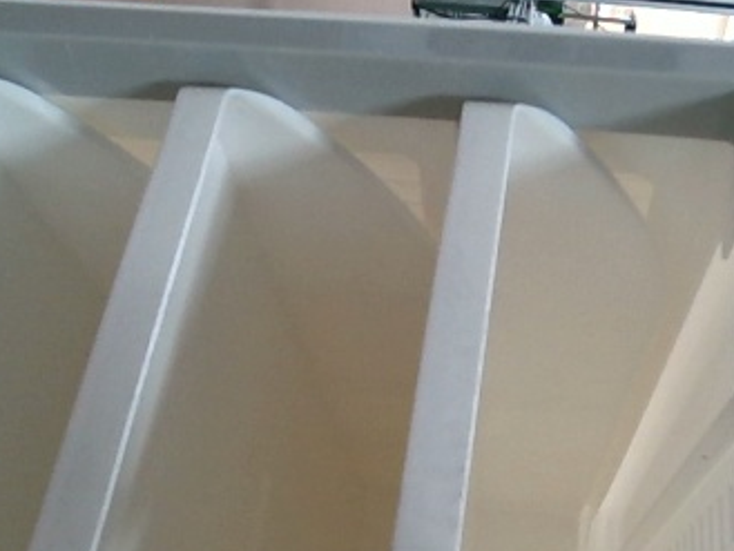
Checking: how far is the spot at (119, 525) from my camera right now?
17.0 cm
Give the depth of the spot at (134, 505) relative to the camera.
17.6 cm
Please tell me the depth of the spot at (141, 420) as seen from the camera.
17.8 cm
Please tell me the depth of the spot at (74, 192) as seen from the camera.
24.5 cm
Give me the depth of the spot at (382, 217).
23.2 cm
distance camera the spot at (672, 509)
23.7 cm
